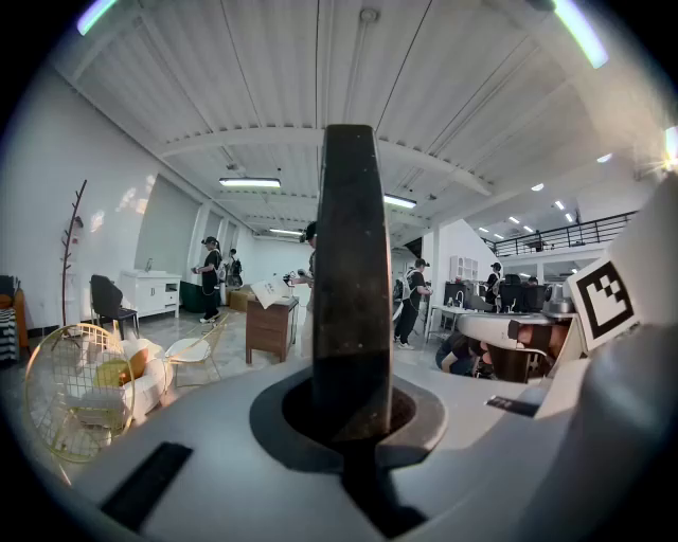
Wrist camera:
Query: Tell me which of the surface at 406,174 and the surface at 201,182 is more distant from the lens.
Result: the surface at 201,182
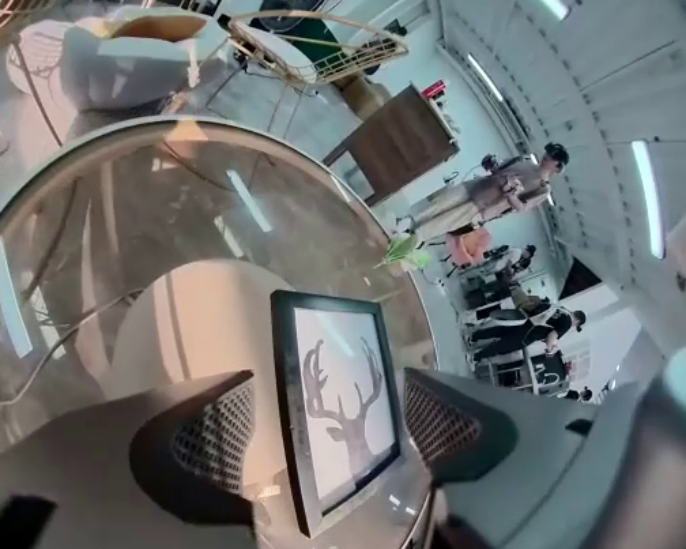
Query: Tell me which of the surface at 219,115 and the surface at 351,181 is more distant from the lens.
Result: the surface at 351,181
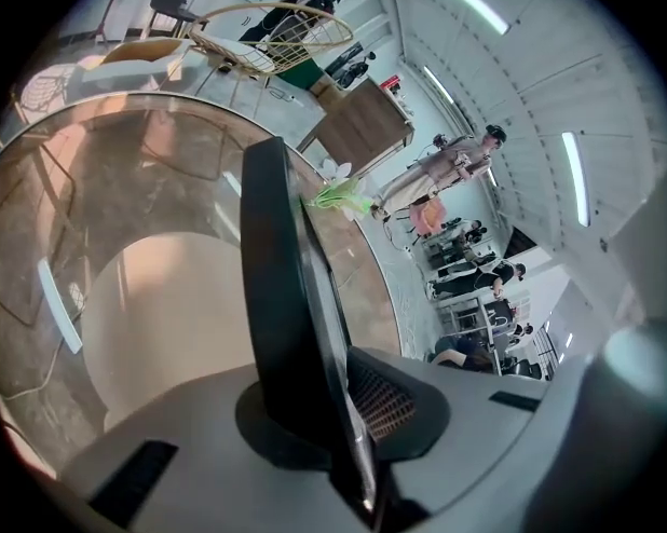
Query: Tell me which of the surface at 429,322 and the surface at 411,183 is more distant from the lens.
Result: the surface at 429,322
